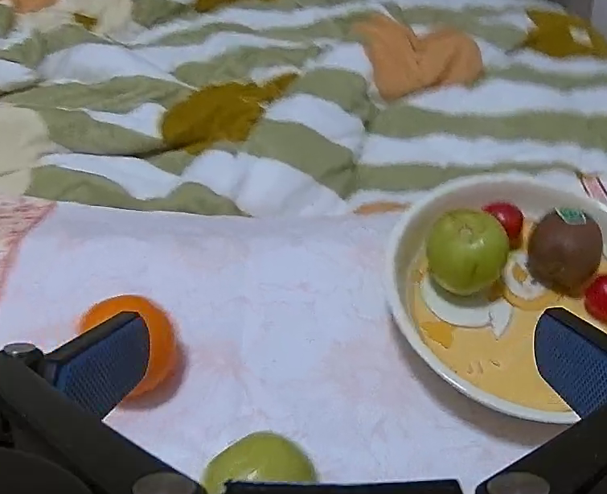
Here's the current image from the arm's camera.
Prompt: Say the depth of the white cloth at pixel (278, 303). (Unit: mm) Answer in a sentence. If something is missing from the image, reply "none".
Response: The white cloth at pixel (278, 303) appears at a camera distance of 380mm.

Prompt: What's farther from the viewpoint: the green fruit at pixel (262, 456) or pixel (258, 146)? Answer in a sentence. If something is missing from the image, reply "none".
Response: Given the green fruit at pixel (262, 456) and pixel (258, 146), the farther one from the lens is pixel (258, 146).

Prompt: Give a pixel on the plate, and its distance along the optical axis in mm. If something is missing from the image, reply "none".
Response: (407, 319), 332mm

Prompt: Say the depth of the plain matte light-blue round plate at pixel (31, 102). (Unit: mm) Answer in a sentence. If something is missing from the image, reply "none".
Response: none

